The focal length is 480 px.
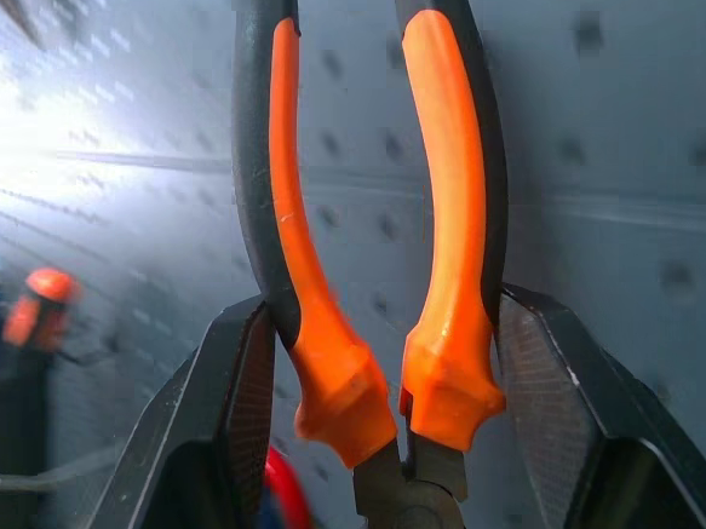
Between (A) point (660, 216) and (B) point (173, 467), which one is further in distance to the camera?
(A) point (660, 216)

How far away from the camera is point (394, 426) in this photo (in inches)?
3.51

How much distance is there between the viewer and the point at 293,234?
0.086m

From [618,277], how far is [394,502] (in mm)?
79

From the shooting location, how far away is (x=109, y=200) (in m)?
0.291

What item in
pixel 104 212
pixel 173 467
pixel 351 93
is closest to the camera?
pixel 173 467

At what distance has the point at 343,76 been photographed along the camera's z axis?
154 mm

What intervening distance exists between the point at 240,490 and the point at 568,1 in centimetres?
12.3

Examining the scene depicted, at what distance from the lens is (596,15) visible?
0.109m

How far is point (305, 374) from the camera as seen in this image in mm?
86

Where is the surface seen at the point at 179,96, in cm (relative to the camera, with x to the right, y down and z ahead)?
(-7.9, -7.7, 21.3)

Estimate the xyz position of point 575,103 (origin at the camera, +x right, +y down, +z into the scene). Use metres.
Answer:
(0.054, -0.039, 0.116)

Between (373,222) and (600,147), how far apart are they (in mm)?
71

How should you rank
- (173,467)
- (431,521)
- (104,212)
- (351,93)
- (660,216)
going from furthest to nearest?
1. (104,212)
2. (351,93)
3. (660,216)
4. (431,521)
5. (173,467)

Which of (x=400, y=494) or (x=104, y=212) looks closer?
(x=400, y=494)

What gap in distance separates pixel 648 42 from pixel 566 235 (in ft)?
0.153

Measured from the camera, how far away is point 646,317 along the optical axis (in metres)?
0.118

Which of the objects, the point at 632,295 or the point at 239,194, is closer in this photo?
the point at 239,194

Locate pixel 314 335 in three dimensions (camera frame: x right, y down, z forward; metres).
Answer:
(-0.007, 0.013, 0.086)

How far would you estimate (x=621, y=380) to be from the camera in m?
0.067

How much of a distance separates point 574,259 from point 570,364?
0.211 ft

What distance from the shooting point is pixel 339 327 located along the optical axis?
87 millimetres

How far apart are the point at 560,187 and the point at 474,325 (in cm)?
5.7
